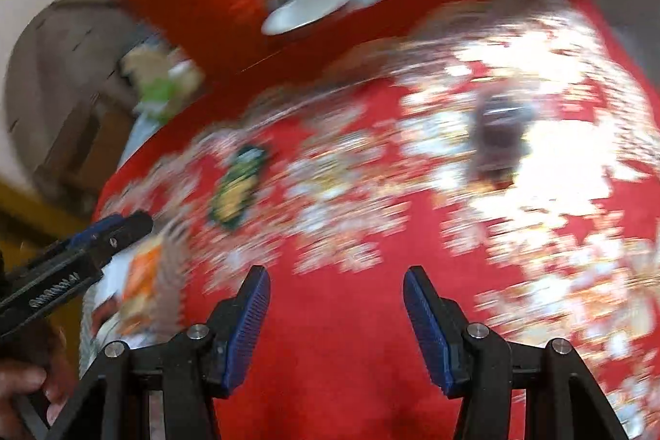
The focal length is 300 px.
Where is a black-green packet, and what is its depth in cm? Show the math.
Position in the image: (237, 188)
Edge pixels: (219, 224), (258, 146)
Size in the image = sqrt((258 - 219)**2 + (224 - 146)**2) = 87 px
Real size ~ 8.9 cm
Depth = focal length * real size / size in the image = 300 * 8.9 / 87 = 30.7 cm
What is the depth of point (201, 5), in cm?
23.5
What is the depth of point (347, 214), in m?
0.228
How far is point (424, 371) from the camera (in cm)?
15.6
